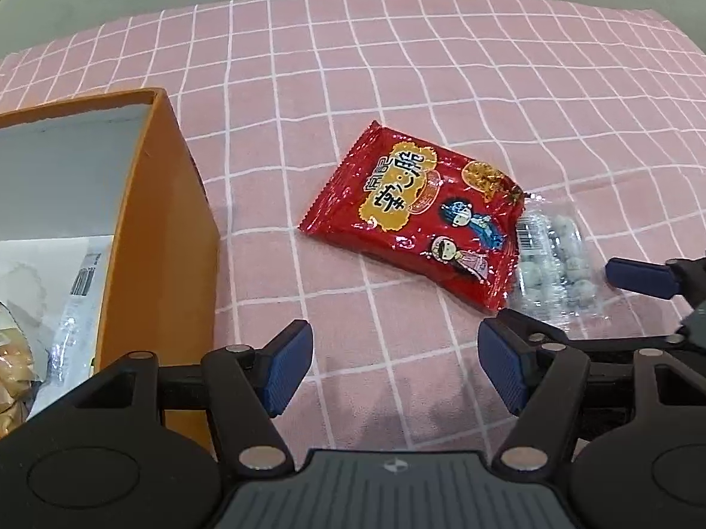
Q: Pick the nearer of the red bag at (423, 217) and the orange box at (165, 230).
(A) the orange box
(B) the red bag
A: A
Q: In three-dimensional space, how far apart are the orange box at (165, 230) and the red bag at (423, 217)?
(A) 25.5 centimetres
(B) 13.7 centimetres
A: B
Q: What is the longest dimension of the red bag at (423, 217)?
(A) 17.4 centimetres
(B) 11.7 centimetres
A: B
